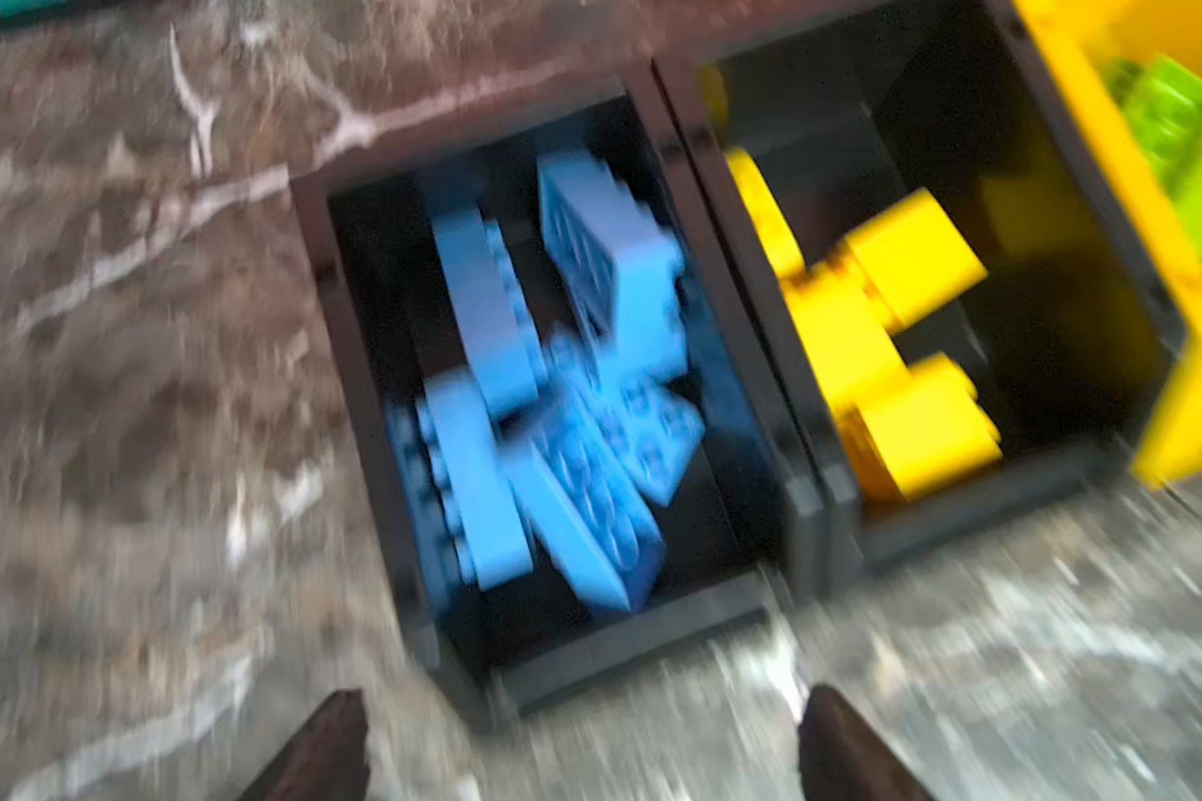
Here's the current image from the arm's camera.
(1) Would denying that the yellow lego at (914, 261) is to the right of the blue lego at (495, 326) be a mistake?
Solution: yes
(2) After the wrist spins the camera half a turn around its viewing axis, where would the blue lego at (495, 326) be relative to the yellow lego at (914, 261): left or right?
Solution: right
